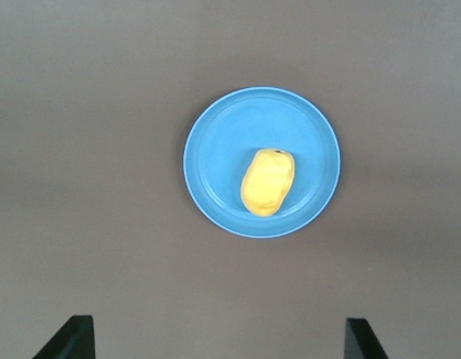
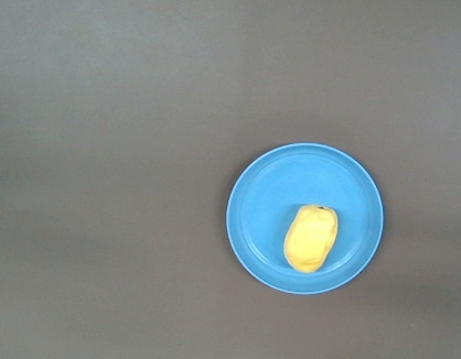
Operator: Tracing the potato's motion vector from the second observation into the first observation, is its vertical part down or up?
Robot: up
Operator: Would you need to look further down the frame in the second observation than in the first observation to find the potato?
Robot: yes
